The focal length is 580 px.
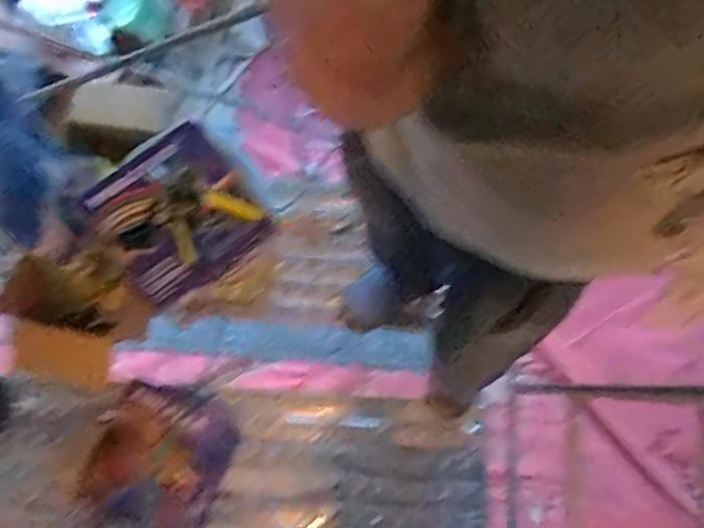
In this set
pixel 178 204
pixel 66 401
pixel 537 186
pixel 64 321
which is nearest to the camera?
pixel 537 186

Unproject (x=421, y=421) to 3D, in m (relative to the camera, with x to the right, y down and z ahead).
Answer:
(0.168, 0.382, 1.400)

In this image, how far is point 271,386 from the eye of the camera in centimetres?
143.7

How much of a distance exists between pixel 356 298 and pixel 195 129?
59.0cm

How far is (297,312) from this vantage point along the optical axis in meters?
1.48

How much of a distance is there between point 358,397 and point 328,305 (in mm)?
242

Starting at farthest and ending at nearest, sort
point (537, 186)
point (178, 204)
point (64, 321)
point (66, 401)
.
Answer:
point (66, 401) > point (64, 321) > point (178, 204) > point (537, 186)

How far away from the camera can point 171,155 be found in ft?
3.51

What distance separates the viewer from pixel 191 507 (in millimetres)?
1369

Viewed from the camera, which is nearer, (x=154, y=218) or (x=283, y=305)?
(x=154, y=218)

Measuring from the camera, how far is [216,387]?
141.9cm

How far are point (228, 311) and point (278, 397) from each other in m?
0.25

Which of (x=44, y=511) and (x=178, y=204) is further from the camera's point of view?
(x=44, y=511)

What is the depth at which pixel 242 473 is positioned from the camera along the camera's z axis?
1393mm

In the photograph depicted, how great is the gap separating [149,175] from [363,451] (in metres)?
0.81

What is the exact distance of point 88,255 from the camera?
3.522 feet

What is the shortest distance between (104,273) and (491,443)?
3.130 ft

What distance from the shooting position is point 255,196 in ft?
3.46

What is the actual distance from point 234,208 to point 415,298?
588 millimetres

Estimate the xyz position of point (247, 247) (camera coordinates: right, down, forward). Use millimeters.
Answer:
(-192, -30, 1056)

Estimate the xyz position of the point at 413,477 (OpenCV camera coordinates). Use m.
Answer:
(0.145, 0.507, 1.368)

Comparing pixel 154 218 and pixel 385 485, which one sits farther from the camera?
pixel 385 485

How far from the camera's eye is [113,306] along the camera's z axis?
1.39m
